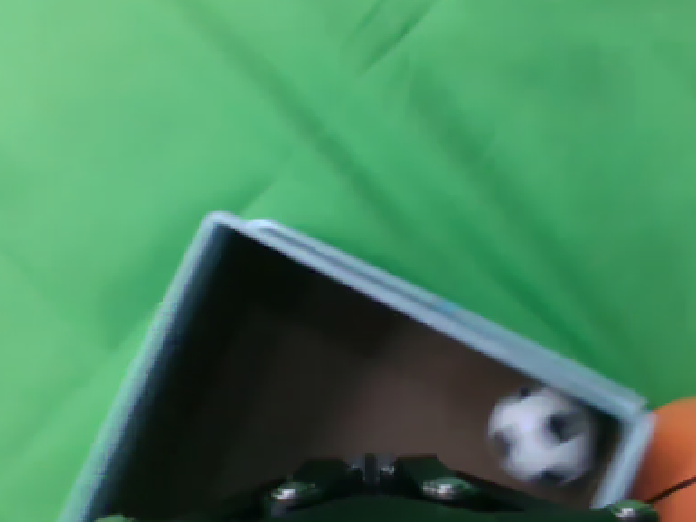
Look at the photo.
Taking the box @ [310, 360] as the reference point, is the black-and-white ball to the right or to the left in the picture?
right
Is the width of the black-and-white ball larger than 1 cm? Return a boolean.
True
